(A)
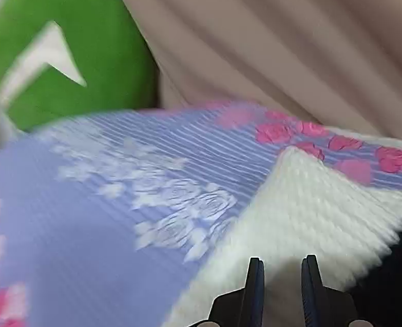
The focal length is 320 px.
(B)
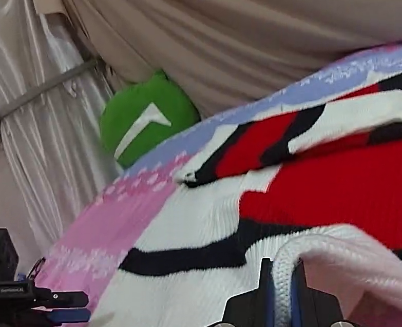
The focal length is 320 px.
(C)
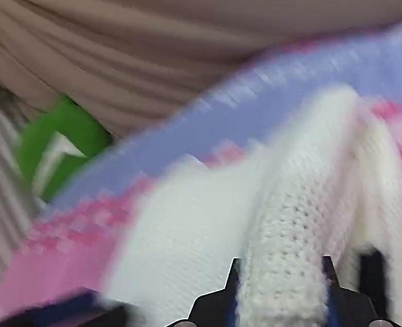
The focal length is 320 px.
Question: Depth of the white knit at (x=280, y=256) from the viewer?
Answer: 3.9 inches

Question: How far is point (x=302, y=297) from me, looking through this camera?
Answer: 3.3 inches

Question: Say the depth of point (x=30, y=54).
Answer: 30.7 inches

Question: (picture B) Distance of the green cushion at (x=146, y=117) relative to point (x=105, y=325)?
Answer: 31.4 inches

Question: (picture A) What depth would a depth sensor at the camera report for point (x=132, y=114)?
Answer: 13.6 inches

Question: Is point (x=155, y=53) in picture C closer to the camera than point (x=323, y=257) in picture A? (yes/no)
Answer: No

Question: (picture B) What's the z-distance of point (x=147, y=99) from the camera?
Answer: 41.5 inches

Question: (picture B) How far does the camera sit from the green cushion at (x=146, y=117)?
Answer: 41.5 inches

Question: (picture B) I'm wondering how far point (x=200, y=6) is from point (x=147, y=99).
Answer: 15.3 inches

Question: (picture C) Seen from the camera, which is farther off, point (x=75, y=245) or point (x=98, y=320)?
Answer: Point (x=75, y=245)

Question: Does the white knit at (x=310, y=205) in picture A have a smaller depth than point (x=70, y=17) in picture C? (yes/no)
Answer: Yes

